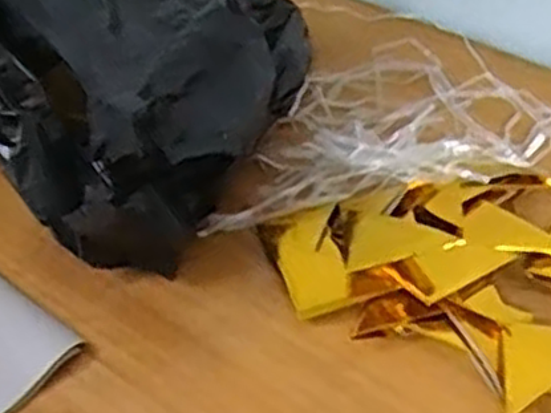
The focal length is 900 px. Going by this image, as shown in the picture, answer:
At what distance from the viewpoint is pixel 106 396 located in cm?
56.6

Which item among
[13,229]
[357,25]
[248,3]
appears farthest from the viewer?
[357,25]

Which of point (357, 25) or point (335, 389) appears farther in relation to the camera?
point (357, 25)

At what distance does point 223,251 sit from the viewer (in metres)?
0.649

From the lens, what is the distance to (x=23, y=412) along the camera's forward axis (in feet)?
1.823

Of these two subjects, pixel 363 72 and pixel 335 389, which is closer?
pixel 335 389

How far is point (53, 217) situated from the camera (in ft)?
1.984

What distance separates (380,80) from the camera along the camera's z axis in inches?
30.28

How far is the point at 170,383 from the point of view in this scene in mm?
572

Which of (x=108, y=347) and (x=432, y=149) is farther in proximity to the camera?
(x=432, y=149)

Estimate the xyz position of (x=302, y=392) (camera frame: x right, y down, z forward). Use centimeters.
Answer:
(1.6, 11.3, 56.4)

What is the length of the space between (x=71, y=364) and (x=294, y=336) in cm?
14.4

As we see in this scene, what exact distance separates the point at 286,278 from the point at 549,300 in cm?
17.2

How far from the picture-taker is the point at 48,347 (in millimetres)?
584

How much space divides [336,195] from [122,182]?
0.163 m

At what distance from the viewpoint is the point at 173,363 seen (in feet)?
1.911

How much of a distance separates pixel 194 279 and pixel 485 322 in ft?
0.640

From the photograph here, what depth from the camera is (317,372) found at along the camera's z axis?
22.59 inches

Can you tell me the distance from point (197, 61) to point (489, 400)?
318mm

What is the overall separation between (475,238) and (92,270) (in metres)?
0.265

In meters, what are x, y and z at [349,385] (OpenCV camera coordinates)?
(0.045, 0.109, 0.569)

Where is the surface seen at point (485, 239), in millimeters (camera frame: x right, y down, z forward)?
(143, 22, 633)

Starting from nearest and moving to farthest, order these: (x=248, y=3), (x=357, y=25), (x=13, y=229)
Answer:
(x=13, y=229) → (x=248, y=3) → (x=357, y=25)
